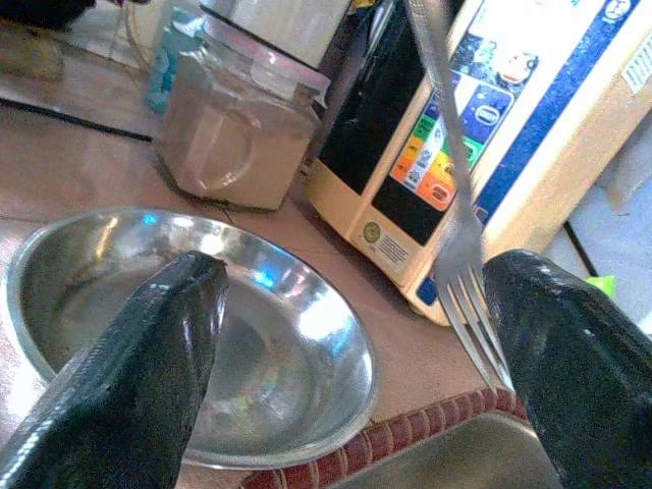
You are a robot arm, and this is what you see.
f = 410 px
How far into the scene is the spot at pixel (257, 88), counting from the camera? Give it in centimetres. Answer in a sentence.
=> The depth of the spot at pixel (257, 88) is 32.3 centimetres.
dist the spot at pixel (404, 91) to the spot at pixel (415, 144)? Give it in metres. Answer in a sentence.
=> From the spot at pixel (404, 91) to the spot at pixel (415, 144) it is 0.052 metres.
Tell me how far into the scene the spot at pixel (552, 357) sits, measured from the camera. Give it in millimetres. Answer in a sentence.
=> From where the picture was taken, the spot at pixel (552, 357) is about 75 millimetres away.
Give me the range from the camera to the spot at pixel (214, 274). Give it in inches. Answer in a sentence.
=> The distance between the lens and the spot at pixel (214, 274) is 3.5 inches.
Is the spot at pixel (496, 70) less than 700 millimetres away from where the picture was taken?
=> yep
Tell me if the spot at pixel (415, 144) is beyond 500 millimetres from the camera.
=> nope
